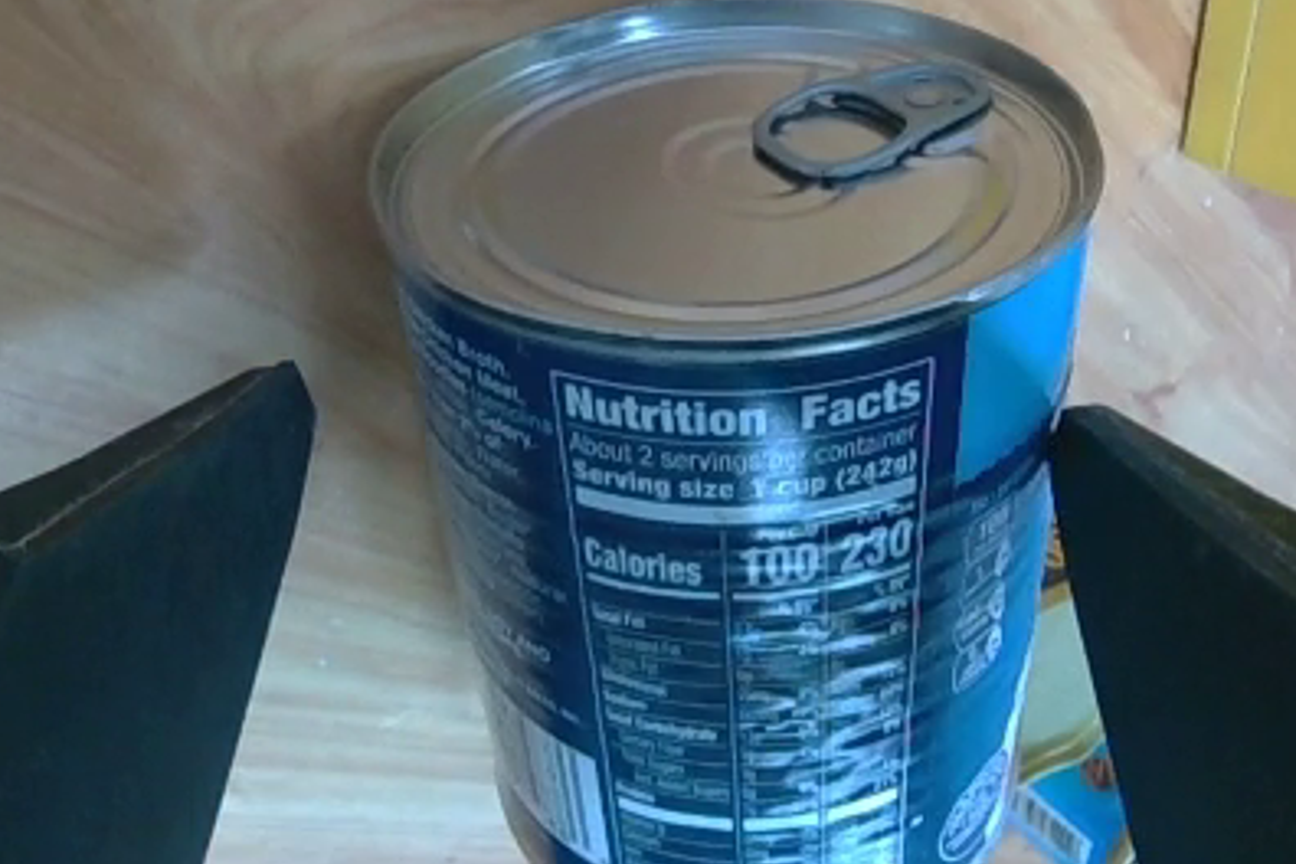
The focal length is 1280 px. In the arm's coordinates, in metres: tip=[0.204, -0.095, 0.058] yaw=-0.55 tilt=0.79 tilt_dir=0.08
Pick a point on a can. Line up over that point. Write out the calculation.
Can: at (738, 256)
Spot straight below the gripper: (674, 419)
Gap right in the picture ≈ -0.003 m
Gap up in the picture ≈ 0.026 m
Picture right, in the arm's axes = (cos(yaw), sin(yaw)) = (cos(-0.55), sin(-0.55)) = (0.853, -0.523)
Picture up, in the arm's axes = (-sin(yaw), cos(yaw)) = (0.523, 0.853)
Move = gap right × picture right + gap up × picture up = -0.003 × (0.853, -0.523) + 0.026 × (0.523, 0.853) = (0.011, 0.024) m
Goal = tip + move = (0.204, -0.095) + (0.011, 0.024) = (0.215, -0.071) m
Length of the move = √(0.011² + 0.024²) = 0.026 m
Lined up already (within 0.02 m)? 0.026 ≥ 0.02, so no
